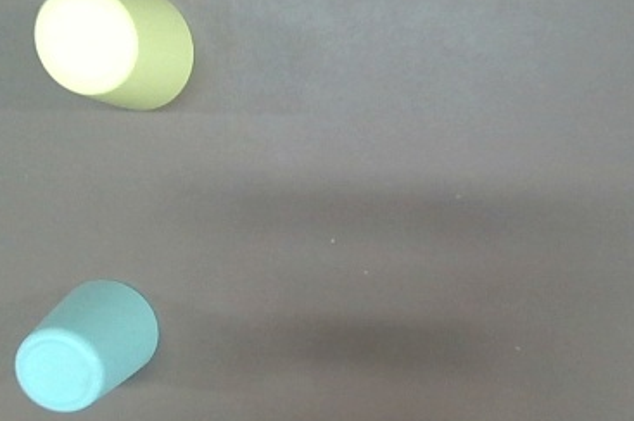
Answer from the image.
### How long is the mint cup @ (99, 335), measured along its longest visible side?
Estimated 4.0 inches.

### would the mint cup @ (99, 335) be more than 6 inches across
no

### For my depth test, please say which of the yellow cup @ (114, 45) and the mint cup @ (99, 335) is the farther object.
The mint cup, it's more distant.

